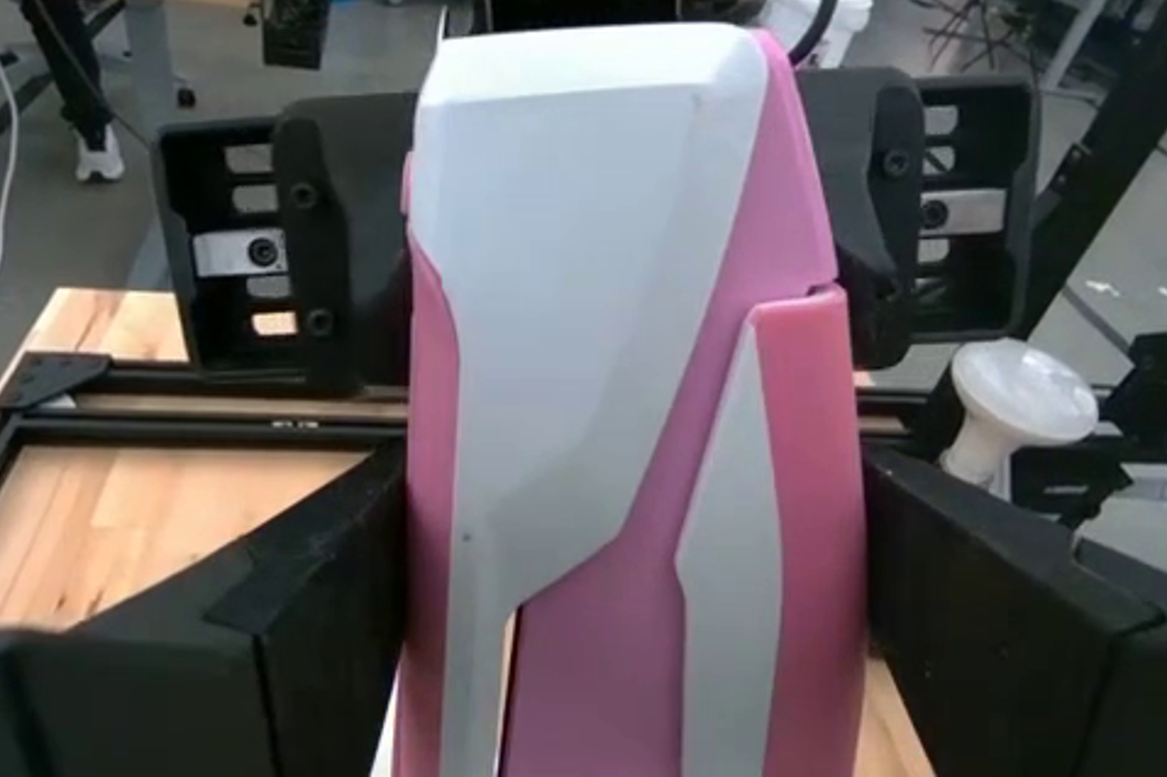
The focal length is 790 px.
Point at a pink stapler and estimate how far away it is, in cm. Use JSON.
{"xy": [638, 472], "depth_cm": 8.5}
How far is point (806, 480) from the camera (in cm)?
8.6
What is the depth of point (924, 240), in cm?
17.9
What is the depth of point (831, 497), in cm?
8.7
